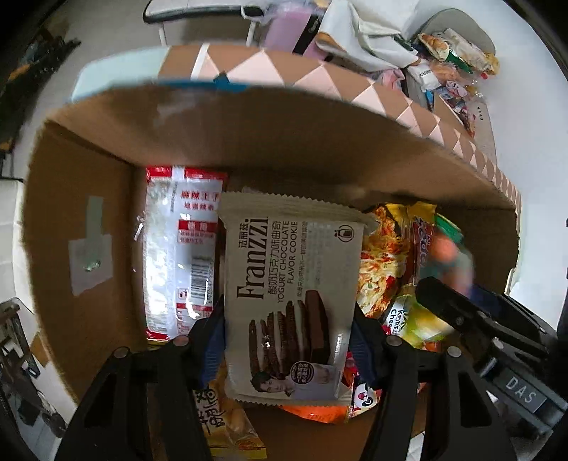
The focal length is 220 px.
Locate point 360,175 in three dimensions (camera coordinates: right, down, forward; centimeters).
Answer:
(5.0, -4.4, 13.4)

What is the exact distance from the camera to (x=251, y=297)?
3.38 inches

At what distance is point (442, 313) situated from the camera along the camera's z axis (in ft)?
0.307

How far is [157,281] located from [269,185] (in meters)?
0.106

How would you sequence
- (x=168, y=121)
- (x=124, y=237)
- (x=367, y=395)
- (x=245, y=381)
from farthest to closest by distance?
(x=367, y=395) > (x=124, y=237) > (x=245, y=381) > (x=168, y=121)

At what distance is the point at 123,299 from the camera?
0.122 metres

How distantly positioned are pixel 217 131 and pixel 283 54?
147 mm

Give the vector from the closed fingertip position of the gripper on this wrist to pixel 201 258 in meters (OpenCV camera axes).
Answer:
(-0.055, -0.023, 0.007)

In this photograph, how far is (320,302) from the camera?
0.284 ft

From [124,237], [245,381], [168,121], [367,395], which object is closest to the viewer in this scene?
[168,121]

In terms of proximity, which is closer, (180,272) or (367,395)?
(180,272)

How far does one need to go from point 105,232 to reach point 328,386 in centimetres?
15.0

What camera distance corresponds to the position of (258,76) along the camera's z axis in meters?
0.147

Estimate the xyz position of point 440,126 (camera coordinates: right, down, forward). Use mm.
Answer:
(210, -156, 209)

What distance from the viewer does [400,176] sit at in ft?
0.397

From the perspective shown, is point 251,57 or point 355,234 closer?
point 355,234

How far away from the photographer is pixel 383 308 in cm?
15.6

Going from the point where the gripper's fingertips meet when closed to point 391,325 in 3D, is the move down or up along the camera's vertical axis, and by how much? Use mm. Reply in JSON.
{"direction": "down", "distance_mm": 38}

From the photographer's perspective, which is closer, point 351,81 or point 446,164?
point 446,164

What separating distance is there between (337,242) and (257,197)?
39mm

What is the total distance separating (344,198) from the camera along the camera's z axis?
0.565 feet

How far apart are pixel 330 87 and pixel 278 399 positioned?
0.240m

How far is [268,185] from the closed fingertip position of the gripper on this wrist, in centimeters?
7.9

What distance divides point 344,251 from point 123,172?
14.2cm

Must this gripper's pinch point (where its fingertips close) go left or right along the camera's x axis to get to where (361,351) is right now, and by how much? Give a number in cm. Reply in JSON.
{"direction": "right", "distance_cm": 3.1}

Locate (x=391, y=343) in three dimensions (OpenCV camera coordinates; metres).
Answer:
(0.039, 0.038, 0.067)

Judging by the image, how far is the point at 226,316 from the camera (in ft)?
0.286
